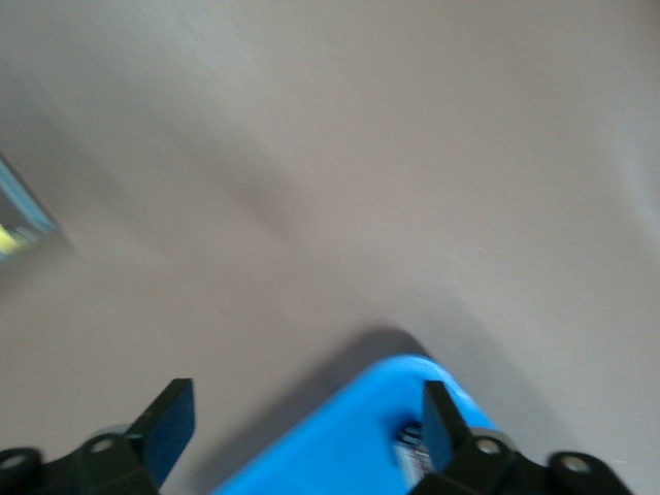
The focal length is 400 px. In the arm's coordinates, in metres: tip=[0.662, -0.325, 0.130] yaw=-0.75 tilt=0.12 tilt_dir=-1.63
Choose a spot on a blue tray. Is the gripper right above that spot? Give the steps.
Blue tray: at (337, 453)
Spot straight below the gripper: (305, 303)
Error right in the picture ~ 0.022 m
Error up in the picture ~ -0.127 m
Picture right, in the arm's axes = (cos(yaw), sin(yaw)) = (cos(-0.75), sin(-0.75)) = (0.732, -0.682)
Picture up, in the arm's axes = (-sin(yaw), cos(yaw)) = (0.682, 0.732)
Move = error right * picture right + error up * picture up = 0.022 * (0.732, -0.682) + (-0.127) * (0.682, 0.732) = (-0.071, -0.108) m
New position = tip + move = (0.662, -0.325) + (-0.071, -0.108) = (0.591, -0.433) m
Length of the move = sqrt((-0.071)**2 + (-0.108)**2) = 0.129 m
Lined up (within 0.02 m)? 0.129 >= 0.02, so no
